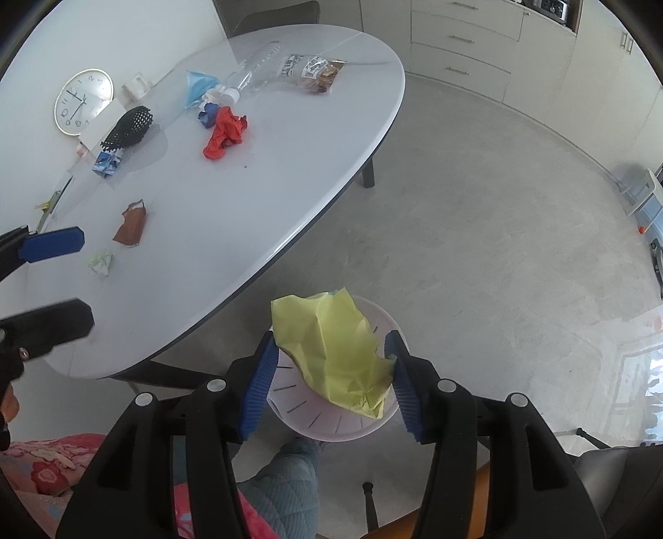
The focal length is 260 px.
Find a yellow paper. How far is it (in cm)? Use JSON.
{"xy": [323, 332], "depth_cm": 10.3}
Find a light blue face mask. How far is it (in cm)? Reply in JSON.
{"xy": [199, 83], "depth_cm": 34.8}
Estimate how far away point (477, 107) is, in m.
1.34
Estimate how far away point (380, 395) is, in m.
0.10
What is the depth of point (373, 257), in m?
1.03
